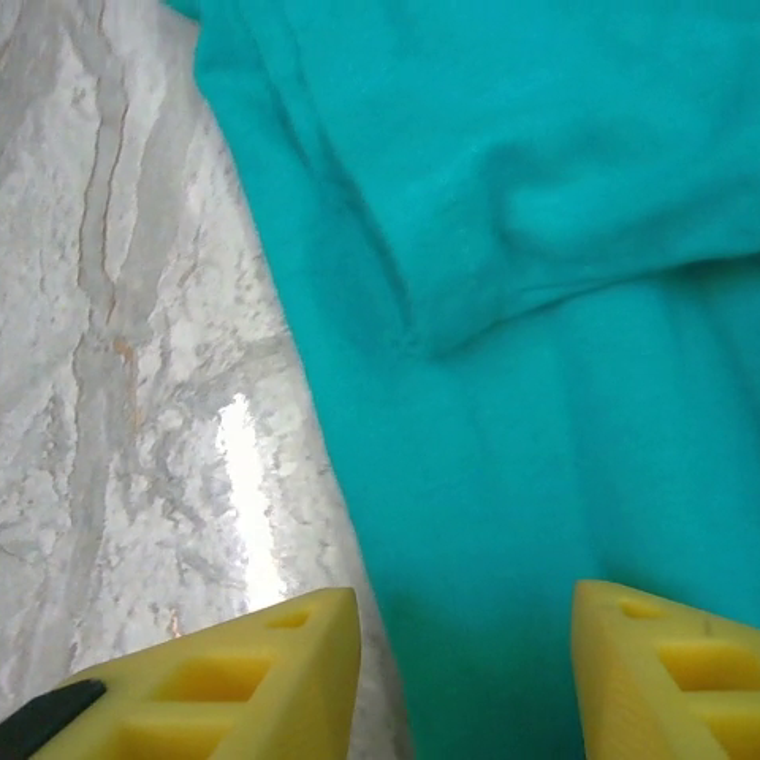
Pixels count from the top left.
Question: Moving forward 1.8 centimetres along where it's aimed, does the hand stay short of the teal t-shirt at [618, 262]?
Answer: Yes.

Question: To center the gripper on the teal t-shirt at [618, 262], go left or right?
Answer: Right.

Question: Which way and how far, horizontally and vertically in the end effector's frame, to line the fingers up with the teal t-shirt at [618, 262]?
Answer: Right 2.7 centimetres; up 4.4 centimetres.

